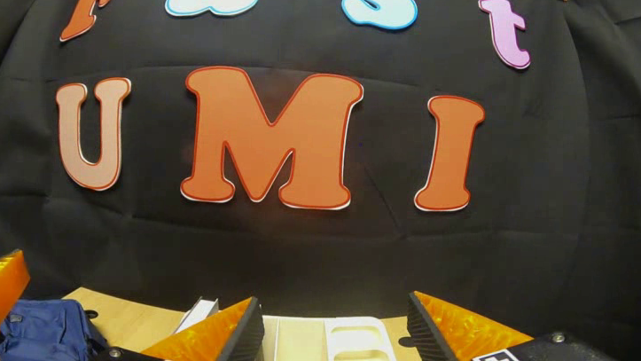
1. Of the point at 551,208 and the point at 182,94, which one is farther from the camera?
the point at 551,208
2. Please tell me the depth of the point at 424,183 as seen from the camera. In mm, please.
594 mm
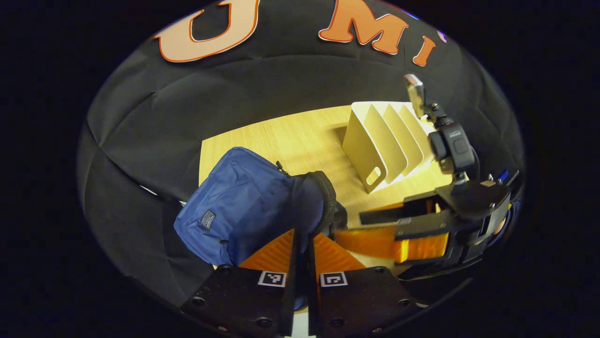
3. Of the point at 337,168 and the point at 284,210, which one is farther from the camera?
the point at 337,168
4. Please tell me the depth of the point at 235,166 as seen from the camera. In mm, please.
367 mm
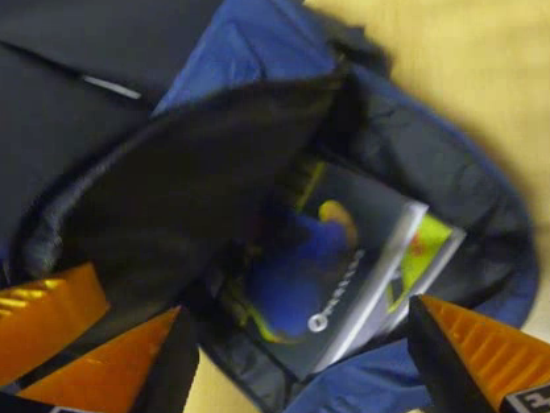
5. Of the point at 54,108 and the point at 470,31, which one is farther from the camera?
the point at 54,108
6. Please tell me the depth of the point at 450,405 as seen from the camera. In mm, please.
105 mm
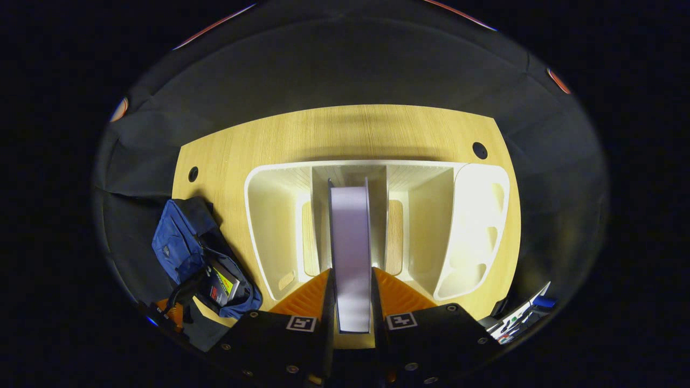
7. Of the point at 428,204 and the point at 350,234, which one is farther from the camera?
the point at 428,204
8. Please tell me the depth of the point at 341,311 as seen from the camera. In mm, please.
116 mm
